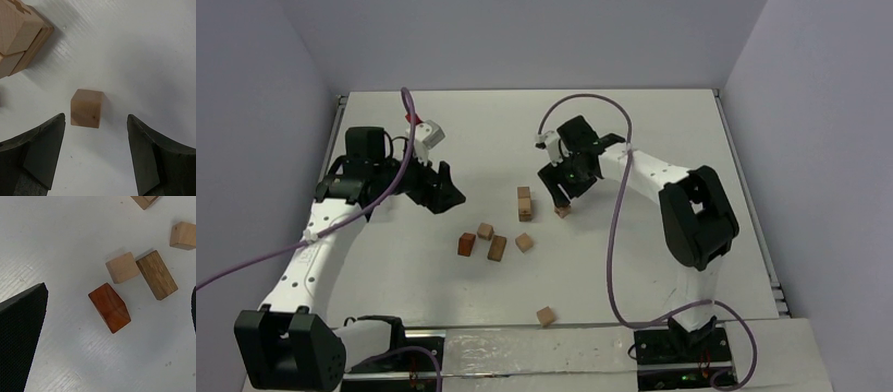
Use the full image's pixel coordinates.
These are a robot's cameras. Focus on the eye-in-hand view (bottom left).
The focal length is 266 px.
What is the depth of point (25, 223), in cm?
32.4
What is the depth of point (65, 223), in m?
0.34
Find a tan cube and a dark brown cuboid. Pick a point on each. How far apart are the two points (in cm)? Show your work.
Tan cube: at (123, 267), depth ≈ 31.8 cm
Dark brown cuboid: at (157, 274), depth ≈ 34.3 cm
Difference across the image ≈ 4.4 cm
Depth difference = 34.3 - 31.8 = 2.5 cm
Distance = √(difference across the image² + depth difference²) = √(4.4² + 2.5²) = 5.1 cm
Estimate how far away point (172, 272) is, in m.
0.36
